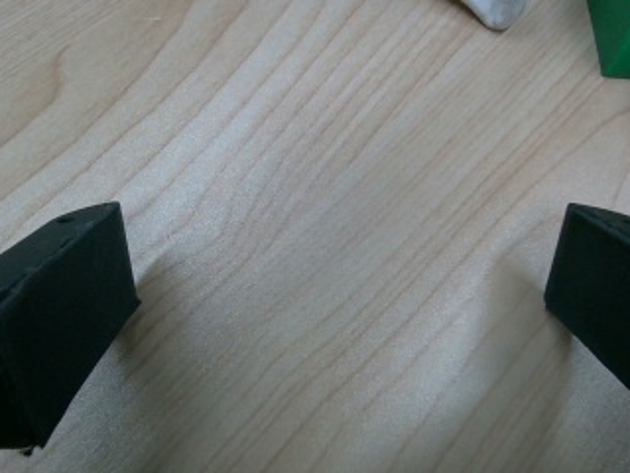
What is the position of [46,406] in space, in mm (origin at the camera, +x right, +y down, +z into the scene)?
(-38, 24, 60)

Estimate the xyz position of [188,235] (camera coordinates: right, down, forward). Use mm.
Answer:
(-30, 0, 101)

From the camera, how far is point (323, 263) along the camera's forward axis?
9.9 cm

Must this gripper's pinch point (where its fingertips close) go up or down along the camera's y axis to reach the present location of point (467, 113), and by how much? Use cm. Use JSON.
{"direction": "up", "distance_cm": 2.9}

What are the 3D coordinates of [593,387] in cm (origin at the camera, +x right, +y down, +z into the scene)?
(5.9, 3.2, 9.1)

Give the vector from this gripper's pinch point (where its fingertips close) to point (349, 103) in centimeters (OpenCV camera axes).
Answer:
(0.5, -3.1, 0.8)

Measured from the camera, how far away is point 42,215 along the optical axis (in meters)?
0.10

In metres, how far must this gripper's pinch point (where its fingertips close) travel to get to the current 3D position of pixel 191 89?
0.05

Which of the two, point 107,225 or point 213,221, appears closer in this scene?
point 107,225

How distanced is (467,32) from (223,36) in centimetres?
7.2

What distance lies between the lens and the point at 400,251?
10.1 cm

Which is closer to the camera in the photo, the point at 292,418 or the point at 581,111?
the point at 292,418

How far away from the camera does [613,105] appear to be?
0.386ft

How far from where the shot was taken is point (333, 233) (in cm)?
10.2

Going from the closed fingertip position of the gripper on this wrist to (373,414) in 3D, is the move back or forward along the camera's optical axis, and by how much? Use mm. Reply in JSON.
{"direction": "back", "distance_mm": 20}

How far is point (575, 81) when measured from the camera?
0.12 metres

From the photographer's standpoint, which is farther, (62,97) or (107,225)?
(62,97)

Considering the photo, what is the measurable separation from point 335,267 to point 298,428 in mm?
35

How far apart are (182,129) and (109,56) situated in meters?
0.03

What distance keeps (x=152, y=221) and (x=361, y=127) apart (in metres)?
0.06

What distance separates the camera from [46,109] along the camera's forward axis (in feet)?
0.37

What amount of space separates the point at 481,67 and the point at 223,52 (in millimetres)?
73

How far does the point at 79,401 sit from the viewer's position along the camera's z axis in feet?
0.29

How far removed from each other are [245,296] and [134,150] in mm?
48

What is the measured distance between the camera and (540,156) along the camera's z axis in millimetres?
111
